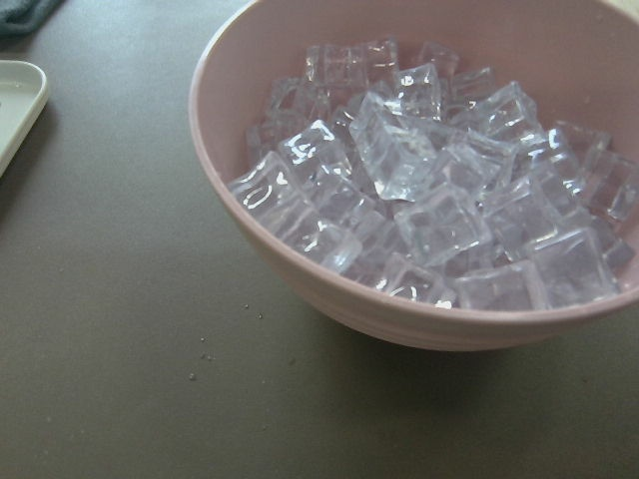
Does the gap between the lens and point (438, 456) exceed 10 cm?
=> yes
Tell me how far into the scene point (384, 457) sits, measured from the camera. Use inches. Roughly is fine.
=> 8
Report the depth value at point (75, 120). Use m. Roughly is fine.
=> 0.31
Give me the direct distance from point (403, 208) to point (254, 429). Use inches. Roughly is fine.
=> 5
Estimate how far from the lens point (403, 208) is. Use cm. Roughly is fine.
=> 19
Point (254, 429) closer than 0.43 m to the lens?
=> yes
